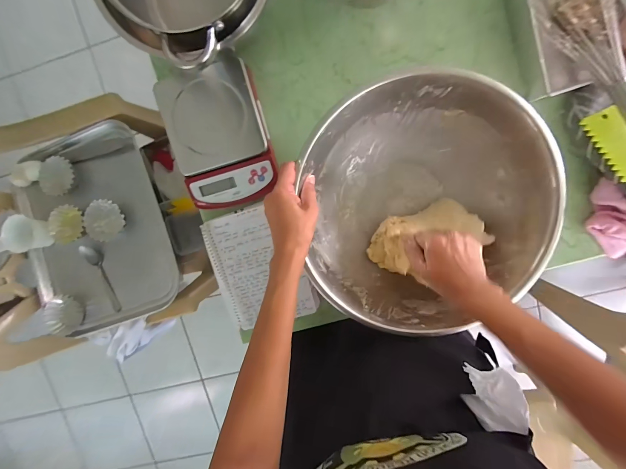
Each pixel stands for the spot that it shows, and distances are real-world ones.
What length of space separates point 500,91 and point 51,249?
38.71 inches

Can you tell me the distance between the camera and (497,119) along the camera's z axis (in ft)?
1.297

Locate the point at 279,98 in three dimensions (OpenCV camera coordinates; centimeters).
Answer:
(-5.8, -23.3, 49.3)

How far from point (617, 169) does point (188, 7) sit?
2.285 ft

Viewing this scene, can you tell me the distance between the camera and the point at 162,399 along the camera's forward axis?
157.8 centimetres

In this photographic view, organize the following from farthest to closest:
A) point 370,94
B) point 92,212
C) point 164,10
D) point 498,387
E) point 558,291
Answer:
1. point 558,291
2. point 92,212
3. point 164,10
4. point 370,94
5. point 498,387

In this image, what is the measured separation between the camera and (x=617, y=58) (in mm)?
387

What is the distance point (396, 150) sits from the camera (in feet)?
1.579

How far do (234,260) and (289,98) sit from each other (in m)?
0.302

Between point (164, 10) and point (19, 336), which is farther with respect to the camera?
point (19, 336)

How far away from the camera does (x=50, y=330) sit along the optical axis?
28.37 inches

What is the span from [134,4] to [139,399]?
5.864 ft

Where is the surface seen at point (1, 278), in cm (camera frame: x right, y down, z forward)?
(-73.5, 10.3, 68.0)

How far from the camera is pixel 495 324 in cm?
33.2

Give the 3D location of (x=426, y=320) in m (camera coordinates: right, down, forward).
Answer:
(0.166, 0.126, 0.424)

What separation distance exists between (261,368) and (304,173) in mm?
253

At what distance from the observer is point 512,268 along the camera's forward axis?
417mm

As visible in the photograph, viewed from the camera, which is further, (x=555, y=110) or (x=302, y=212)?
(x=555, y=110)

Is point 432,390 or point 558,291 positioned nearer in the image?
point 432,390

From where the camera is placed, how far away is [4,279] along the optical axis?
2.246 feet

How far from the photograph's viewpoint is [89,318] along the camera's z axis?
70.1 cm

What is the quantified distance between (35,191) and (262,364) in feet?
2.503

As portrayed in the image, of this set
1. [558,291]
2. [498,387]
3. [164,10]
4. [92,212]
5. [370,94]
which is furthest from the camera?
[558,291]
